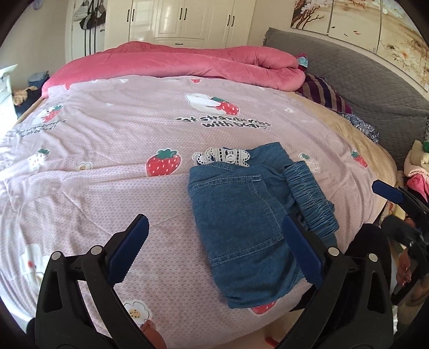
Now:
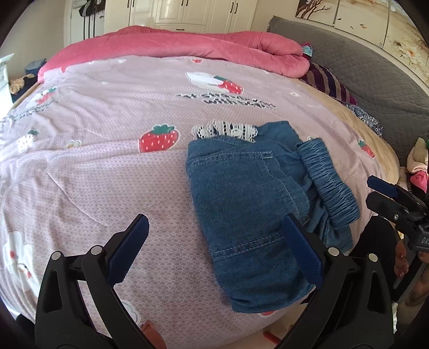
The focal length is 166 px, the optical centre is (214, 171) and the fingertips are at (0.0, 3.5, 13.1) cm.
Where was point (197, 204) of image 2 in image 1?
[198, 221]
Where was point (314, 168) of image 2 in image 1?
[297, 188]
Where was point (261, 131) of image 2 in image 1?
[253, 154]
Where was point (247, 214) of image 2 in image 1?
[238, 229]
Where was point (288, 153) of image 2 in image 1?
[274, 176]
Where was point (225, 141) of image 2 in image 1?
[221, 167]
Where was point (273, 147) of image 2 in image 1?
[261, 171]
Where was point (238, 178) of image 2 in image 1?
[231, 200]
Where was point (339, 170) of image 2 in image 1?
[328, 184]
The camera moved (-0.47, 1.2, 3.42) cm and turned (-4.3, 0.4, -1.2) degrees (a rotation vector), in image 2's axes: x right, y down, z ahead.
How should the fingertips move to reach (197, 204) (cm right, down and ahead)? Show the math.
Match in image 1: (198, 221)
Lens distortion: small
Corrected for the turn = (198, 221) rotated by (4.3, -0.4, 1.2) degrees = (196, 207)
Parallax in y = 207 − 204 = 3 px, too small to triangulate
Estimated depth ≈ 14.8 cm
Right of the camera = (x − centre x) × depth ÷ focal length = (197 − 214) × 14.8 ÷ 166 = -1.5 cm
Down from the camera = (y − centre y) × depth ÷ focal length = (204 − 171) × 14.8 ÷ 166 = 2.9 cm
From the fingertips = (right, down, depth) − fingertips = (-1.5, 2.9, 14.8) − (0.0, 3.5, 13.1) = (-1.5, -0.6, 1.7) cm
Is that point where the fingertips would close? no
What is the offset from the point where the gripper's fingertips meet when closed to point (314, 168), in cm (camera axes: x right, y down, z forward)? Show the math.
Match in image 1: (297, 188)
Lens distortion: too large to triangulate
Estimated depth ≈ 14.3 cm
Right of the camera ≈ 10.1 cm
Down from the camera ≈ -0.3 cm
From the fingertips = (right, down, depth) − fingertips = (10.1, -0.3, 14.3) − (0.0, 3.5, 13.1) = (10.1, -3.8, 1.2) cm
Is that point where the fingertips would close? no
